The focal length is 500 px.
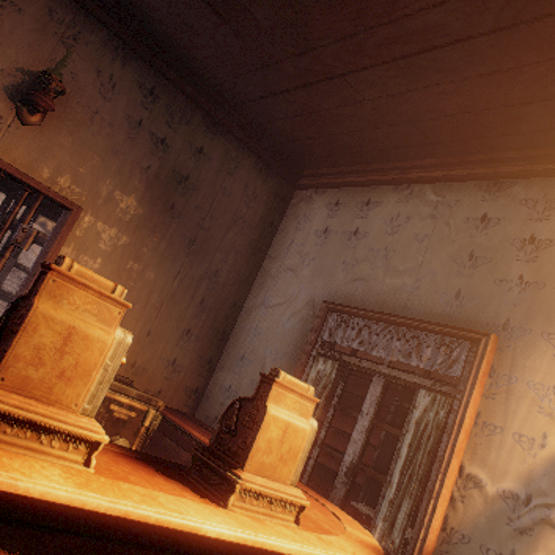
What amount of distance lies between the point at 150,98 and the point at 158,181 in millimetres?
782

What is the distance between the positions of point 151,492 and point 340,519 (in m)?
1.77

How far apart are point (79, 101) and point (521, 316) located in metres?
3.83

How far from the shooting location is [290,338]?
16.0 feet

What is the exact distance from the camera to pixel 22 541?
1.46m

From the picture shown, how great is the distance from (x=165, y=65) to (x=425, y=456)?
12.8 ft

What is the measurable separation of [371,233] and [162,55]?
257cm

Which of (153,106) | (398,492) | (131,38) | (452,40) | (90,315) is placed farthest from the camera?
(153,106)

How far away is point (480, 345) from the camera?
3.56 m

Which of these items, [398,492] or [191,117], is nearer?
[398,492]

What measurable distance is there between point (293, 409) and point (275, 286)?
298cm

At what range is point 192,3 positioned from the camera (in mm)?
3797

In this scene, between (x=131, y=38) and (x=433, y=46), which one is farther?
(x=131, y=38)

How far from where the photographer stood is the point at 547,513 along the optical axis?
118 inches

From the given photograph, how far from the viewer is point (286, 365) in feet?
15.6

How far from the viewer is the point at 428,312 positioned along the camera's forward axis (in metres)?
4.03

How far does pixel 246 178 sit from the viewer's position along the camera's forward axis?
5399mm

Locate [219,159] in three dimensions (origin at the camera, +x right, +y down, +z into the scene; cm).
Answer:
(-63, -124, 515)

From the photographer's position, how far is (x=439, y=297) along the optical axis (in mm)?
4020

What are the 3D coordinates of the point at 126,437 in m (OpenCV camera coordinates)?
(-1.18, 1.23, 3.88)

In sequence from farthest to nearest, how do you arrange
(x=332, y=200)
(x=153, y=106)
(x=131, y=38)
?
(x=332, y=200) → (x=153, y=106) → (x=131, y=38)

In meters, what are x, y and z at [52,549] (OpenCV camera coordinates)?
(-0.69, 0.82, 1.53)

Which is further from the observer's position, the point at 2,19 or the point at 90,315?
the point at 2,19
